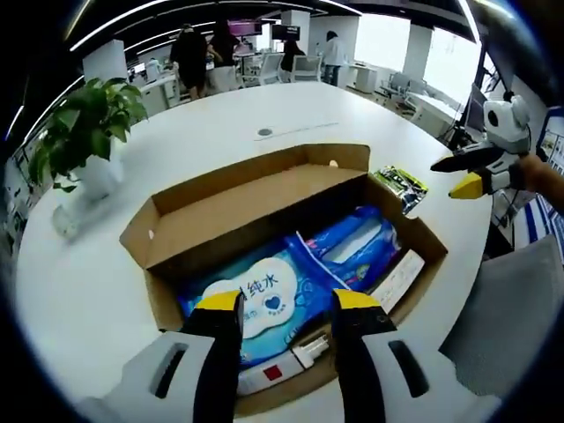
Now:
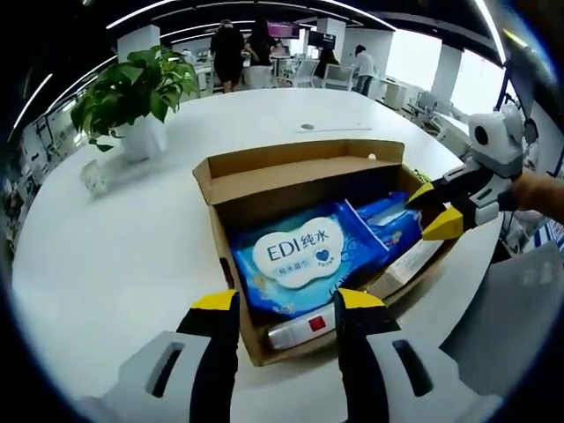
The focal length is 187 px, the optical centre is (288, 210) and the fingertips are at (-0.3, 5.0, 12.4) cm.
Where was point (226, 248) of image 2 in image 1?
[167, 310]
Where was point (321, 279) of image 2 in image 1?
[274, 328]
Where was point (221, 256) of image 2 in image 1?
[159, 327]
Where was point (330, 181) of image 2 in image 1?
[277, 214]
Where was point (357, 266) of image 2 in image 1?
[312, 314]
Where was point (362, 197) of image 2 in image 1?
[324, 218]
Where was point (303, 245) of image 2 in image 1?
[250, 293]
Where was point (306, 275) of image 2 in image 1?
[257, 325]
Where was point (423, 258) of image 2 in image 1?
[400, 290]
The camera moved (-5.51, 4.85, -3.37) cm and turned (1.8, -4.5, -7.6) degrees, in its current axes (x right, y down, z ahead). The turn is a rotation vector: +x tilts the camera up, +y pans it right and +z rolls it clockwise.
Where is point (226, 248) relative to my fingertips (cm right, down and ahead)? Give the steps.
In image 1: (167, 310)
Lens distortion: too large to triangulate
Depth: about 16.8 cm
Right of the camera: about -5.9 cm
Down from the camera: about 3.6 cm
From the fingertips = (right, down, depth) - fingertips = (-5.9, 3.6, 16.8) - (-0.3, 5.0, 12.4) = (-5.6, -1.4, 4.4) cm
Between the fingers? no
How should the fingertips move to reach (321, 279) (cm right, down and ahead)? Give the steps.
In image 1: (274, 328)
Lens distortion: too large to triangulate
Depth: about 19.9 cm
Right of the camera: about 3.7 cm
Down from the camera: about 7.9 cm
From the fingertips = (right, down, depth) - fingertips = (3.7, 7.9, 19.9) - (-0.3, 5.0, 12.4) = (4.0, 2.9, 7.5) cm
Between the fingers? no
